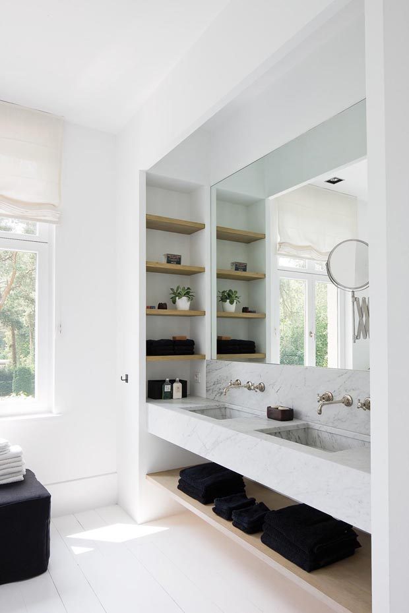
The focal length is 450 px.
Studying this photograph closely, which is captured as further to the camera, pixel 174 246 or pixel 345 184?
pixel 174 246

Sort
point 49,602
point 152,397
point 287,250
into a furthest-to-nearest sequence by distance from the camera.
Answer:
point 152,397, point 287,250, point 49,602

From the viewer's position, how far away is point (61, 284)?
313 centimetres

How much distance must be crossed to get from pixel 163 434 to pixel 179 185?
1.72 meters

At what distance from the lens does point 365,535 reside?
6.86 feet

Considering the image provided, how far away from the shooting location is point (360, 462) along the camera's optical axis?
1.55 m

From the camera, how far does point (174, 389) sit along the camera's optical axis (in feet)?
10.1

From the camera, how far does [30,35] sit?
2268 mm

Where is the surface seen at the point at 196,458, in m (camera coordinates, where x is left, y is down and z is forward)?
(0.06, 1.08, 3.19)

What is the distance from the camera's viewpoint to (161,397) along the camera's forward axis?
305 cm

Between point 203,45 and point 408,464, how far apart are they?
209 centimetres

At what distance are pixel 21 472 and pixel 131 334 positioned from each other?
1.05 m

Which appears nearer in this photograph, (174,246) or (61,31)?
(61,31)

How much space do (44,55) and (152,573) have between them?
110 inches

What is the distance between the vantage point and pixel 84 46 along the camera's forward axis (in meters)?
2.37

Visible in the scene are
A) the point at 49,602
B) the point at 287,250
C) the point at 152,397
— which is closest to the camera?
the point at 49,602

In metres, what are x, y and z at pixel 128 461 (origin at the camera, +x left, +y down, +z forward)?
(0.52, 1.06, 3.07)

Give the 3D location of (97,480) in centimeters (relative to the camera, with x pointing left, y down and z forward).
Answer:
(75, 124, 319)

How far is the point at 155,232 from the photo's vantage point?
129 inches

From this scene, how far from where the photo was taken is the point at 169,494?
8.73 ft

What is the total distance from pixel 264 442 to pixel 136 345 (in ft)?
4.25

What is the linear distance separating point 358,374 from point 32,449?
7.09 feet

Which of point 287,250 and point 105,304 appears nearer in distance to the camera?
point 287,250
